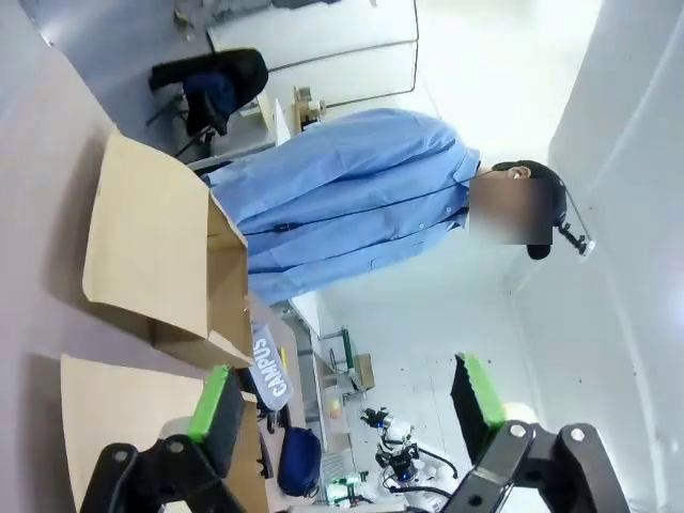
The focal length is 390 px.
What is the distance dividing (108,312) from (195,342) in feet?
0.412

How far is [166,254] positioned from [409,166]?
0.566 meters

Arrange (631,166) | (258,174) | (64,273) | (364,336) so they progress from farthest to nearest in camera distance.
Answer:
(364,336) → (631,166) → (258,174) → (64,273)

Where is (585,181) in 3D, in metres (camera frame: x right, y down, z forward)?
(1.998, -0.665, 2.704)

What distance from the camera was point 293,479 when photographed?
0.836m

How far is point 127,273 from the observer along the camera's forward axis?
36.4cm

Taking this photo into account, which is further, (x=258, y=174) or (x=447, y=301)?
(x=447, y=301)

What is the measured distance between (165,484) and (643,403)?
9.837 feet

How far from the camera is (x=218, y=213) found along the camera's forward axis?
0.626m

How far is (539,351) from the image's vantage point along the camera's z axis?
144.52 inches

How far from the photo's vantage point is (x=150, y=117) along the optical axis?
6.461 feet

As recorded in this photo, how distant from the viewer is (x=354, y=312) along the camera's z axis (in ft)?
13.997

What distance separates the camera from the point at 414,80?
3.150 m

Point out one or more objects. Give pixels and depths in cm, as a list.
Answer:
- box [151, 251]: 40.9 cm
- grey pouch [273, 369]: 79.7 cm

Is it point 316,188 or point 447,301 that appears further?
point 447,301

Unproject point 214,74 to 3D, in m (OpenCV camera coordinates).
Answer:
(-0.718, -1.059, 1.932)

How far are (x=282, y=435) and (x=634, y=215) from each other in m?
2.562

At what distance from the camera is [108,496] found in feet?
0.225
